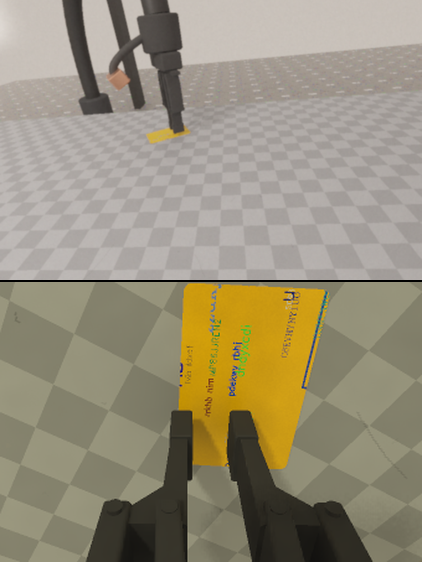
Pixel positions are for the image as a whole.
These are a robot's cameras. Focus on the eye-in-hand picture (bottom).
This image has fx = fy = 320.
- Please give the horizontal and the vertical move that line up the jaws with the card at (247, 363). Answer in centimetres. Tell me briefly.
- Shift 1.5cm to the right and 3.0cm up.
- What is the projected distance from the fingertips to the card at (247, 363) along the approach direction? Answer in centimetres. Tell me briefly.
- It's 0.8cm.
